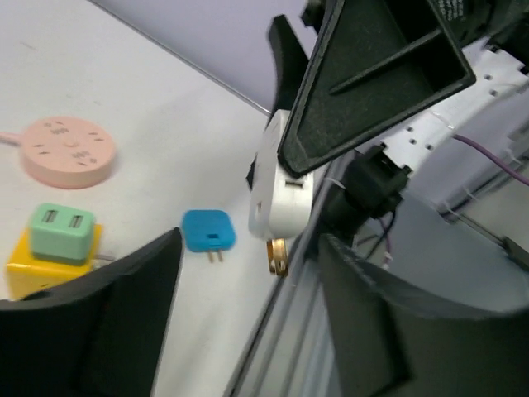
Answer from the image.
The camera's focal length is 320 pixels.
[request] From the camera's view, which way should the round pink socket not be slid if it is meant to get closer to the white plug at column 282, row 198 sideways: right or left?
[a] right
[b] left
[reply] b
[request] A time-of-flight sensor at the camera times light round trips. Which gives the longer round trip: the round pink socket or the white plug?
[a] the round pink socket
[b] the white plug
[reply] a
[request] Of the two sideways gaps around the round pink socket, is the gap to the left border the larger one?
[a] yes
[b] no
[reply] b
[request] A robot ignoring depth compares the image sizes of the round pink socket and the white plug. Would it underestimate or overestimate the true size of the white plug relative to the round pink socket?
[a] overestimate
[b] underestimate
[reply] a
